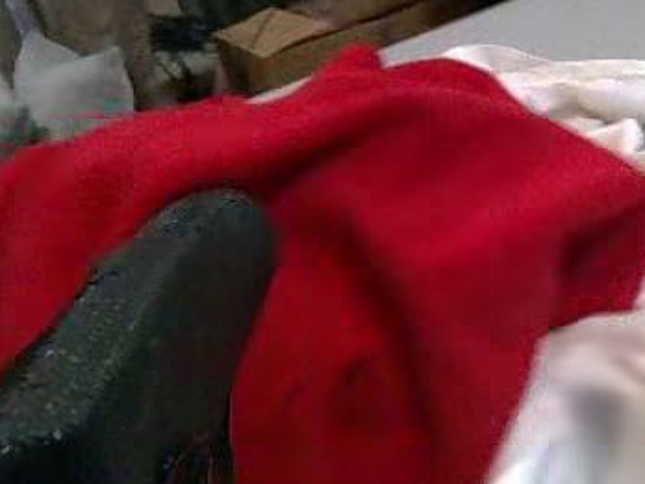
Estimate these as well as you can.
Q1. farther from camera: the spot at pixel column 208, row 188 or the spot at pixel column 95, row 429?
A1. The spot at pixel column 208, row 188.

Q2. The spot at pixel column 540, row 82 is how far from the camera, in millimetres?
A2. About 427 millimetres from the camera.

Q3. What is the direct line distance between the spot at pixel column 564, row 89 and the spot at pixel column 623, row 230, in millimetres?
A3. Somewhere around 272 millimetres.

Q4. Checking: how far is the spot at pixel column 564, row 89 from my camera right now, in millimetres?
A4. 399 millimetres.

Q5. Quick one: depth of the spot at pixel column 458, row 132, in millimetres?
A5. 150 millimetres, roughly.

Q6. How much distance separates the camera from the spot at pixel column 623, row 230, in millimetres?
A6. Approximately 150 millimetres.

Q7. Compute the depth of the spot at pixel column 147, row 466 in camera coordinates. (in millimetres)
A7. It's roughly 72 millimetres from the lens.

